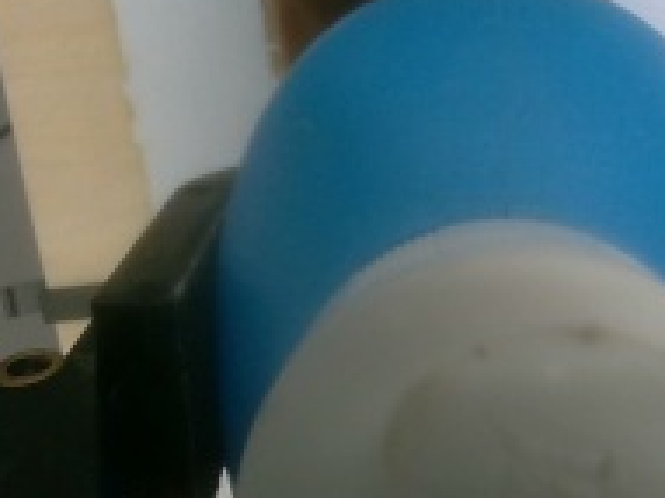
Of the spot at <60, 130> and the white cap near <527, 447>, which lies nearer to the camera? The white cap near <527, 447> is nearer.
